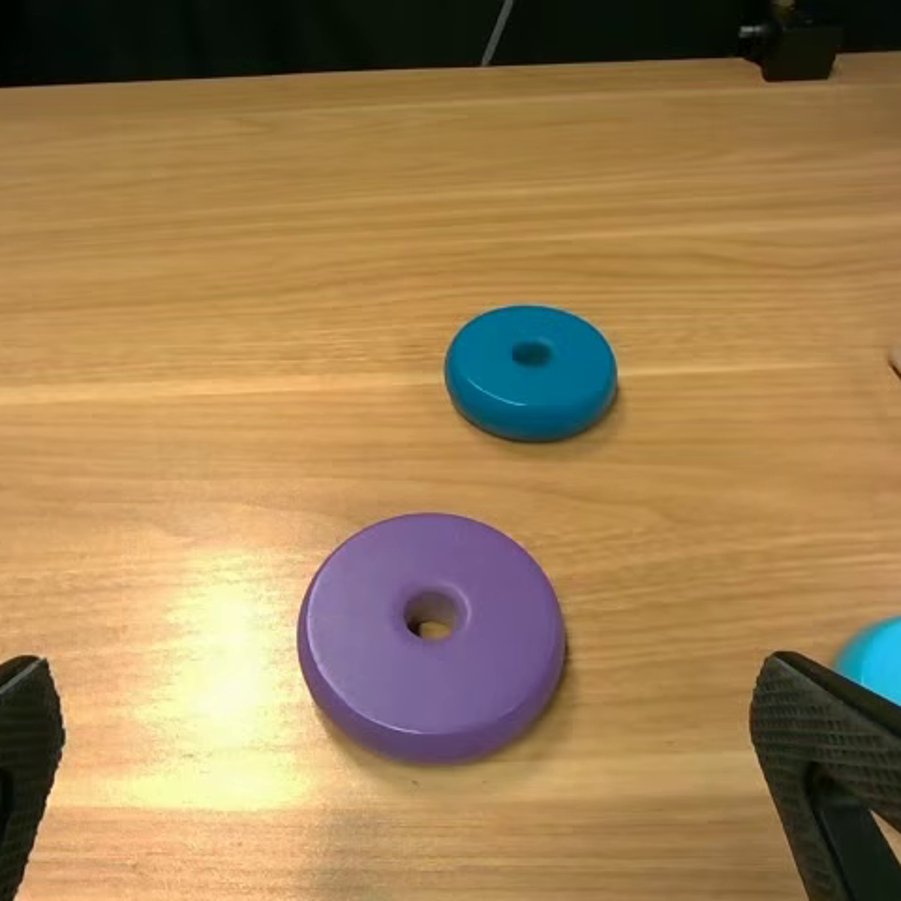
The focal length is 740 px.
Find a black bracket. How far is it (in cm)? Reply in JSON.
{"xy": [794, 45], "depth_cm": 49.9}
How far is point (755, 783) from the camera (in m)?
0.192
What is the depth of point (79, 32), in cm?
55.2
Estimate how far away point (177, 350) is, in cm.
32.8
